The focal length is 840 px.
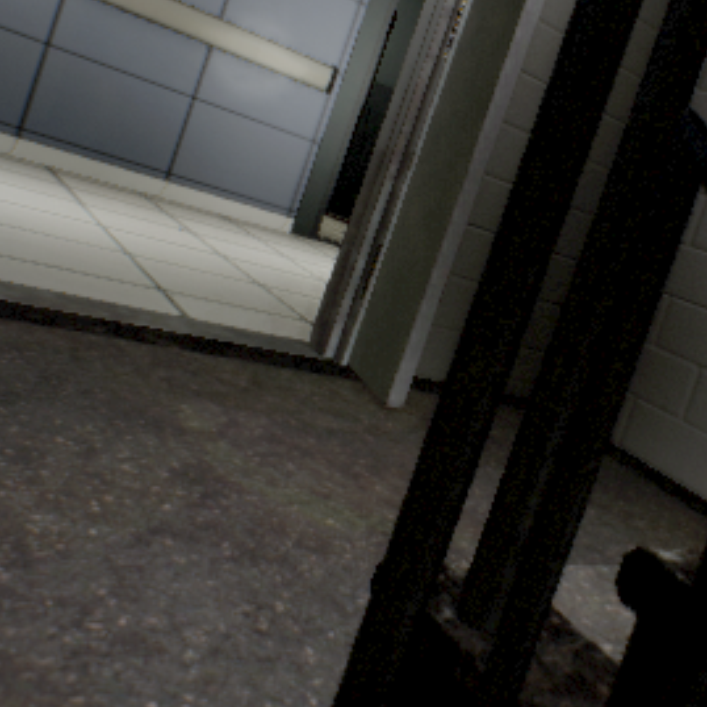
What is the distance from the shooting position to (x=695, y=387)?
2356 millimetres

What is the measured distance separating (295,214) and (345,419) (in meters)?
3.99

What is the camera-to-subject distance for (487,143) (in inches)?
80.7

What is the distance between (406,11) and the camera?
9530 millimetres

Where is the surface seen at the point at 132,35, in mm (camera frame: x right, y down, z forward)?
(-1235, -1867, 5059)

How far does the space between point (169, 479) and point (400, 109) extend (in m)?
1.43

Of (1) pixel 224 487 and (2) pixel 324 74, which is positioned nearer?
(1) pixel 224 487

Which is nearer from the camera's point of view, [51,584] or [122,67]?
[51,584]

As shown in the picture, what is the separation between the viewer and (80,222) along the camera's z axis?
355cm

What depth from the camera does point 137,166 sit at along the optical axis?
533 centimetres

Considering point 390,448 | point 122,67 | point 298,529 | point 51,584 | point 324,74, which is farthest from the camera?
point 324,74

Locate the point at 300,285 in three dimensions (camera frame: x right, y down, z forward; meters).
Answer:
(-0.20, -0.31, 3.77)

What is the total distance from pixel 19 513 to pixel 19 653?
0.29 meters

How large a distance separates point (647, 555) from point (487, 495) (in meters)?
1.17

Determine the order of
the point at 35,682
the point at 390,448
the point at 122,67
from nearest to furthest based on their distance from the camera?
the point at 35,682
the point at 390,448
the point at 122,67

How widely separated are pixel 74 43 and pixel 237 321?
3.08m

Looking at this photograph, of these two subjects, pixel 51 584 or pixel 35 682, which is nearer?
pixel 35 682

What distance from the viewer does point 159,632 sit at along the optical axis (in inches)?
40.4

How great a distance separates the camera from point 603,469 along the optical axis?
226cm

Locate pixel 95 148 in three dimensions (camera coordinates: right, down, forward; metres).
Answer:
(-1.44, -1.23, 5.20)

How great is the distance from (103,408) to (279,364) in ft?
2.39

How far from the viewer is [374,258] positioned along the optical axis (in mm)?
2449

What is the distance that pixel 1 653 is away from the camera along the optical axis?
3.05 ft
